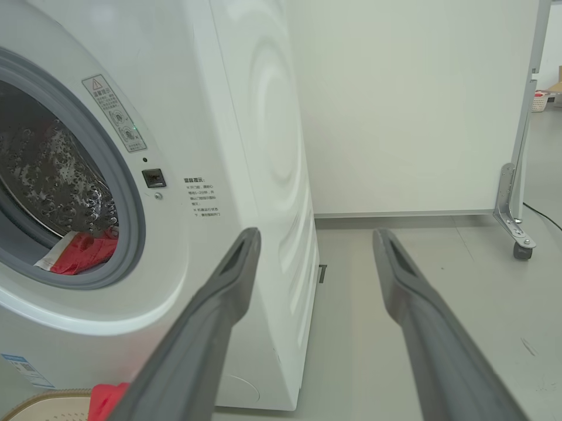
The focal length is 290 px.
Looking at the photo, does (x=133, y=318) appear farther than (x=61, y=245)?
No

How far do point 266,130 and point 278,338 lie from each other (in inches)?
12.38

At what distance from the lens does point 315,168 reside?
99.8 cm

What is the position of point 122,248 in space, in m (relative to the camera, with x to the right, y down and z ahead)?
(-0.213, 0.052, 0.397)

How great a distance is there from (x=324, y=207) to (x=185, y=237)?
0.76 m

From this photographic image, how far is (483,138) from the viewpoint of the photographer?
83.2 cm

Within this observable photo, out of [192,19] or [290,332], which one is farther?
[290,332]

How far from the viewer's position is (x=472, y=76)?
774 millimetres

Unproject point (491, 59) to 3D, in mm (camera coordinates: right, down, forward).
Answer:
(560, -407, 745)

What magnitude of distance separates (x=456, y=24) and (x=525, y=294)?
2.358 ft

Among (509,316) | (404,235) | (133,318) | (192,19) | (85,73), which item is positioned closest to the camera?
(192,19)

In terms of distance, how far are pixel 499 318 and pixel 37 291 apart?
938 mm

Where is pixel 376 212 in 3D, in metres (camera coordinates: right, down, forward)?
(0.340, 0.007, 1.017)

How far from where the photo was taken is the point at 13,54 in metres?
0.31

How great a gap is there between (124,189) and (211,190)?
0.390 ft

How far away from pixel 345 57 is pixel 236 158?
0.68 m

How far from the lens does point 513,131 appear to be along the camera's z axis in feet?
2.64

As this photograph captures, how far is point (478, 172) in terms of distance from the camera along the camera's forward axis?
2.871ft

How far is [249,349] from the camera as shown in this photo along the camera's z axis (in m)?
0.43

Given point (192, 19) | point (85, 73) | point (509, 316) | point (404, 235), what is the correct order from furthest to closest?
point (404, 235) > point (509, 316) > point (85, 73) > point (192, 19)

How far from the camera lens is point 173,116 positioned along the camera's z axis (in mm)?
284

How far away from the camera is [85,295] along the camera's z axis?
46.5 cm
